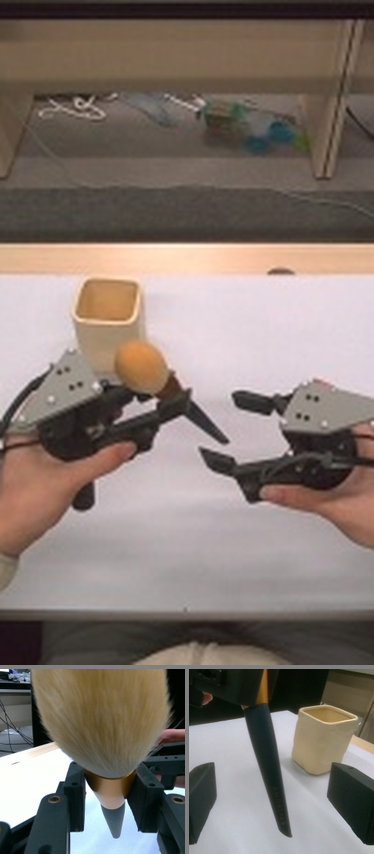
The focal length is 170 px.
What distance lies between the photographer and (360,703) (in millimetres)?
1694

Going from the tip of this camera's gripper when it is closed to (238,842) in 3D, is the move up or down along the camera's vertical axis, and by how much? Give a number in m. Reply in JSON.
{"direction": "down", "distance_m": 0.096}

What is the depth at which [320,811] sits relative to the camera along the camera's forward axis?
0.881 ft

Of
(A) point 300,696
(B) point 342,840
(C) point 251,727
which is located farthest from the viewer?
(A) point 300,696

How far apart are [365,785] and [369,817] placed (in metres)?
0.014

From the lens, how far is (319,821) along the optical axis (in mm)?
253

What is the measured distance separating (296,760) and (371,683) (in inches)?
61.58

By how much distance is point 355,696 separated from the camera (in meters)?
1.703

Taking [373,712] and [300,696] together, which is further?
[373,712]

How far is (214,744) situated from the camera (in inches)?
15.21

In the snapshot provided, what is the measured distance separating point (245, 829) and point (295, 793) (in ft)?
0.349

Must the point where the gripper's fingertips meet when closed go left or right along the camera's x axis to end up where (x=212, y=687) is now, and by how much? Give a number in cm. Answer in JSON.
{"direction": "left", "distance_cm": 3.2}

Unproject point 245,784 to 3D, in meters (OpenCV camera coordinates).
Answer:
(-0.066, 0.041, 0.292)

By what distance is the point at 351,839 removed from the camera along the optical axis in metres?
0.237

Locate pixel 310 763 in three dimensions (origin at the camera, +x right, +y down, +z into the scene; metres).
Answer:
(0.052, 0.004, 0.323)

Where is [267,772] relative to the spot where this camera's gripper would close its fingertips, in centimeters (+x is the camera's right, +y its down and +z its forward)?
(-0.2, 0.1, 0.1)

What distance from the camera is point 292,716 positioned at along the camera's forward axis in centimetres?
58.9

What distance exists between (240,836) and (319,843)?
0.103 m

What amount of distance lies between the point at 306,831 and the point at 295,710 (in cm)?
114.3

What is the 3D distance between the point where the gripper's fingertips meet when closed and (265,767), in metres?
0.003

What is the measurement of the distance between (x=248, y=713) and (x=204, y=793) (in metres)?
0.056

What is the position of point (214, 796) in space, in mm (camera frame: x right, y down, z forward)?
(-39, 20, 91)

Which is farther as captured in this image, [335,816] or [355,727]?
[355,727]

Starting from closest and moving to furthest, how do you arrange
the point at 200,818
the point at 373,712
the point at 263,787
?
the point at 200,818 < the point at 263,787 < the point at 373,712

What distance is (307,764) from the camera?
328mm

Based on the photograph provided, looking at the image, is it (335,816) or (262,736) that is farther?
(335,816)

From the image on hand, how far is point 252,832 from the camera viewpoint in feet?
0.722
